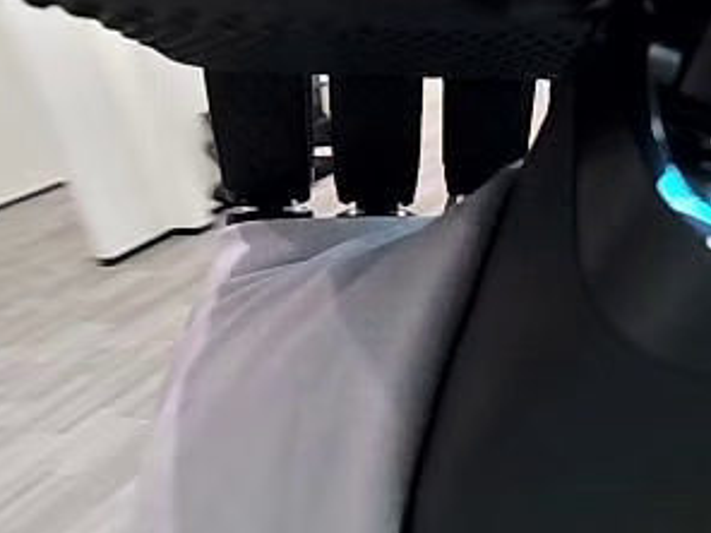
Compare the depth of the spot at column 380, row 368 and the spot at column 683, row 128; which is closer to the camera?
the spot at column 683, row 128

how far apart the spot at column 327, row 435 and the spot at column 380, row 368
0.011 m

Estimate the distance between the camera and the spot at column 359, row 330.
0.091 m

Next: depth of the spot at column 327, row 435 minus depth of the spot at column 649, row 368.
0.027 m

The spot at column 174, row 507: more than 0.05 m from the lens or not? Reply YES or NO.
YES

Give the depth of the spot at column 157, row 498 relative to the camera.
0.109 m

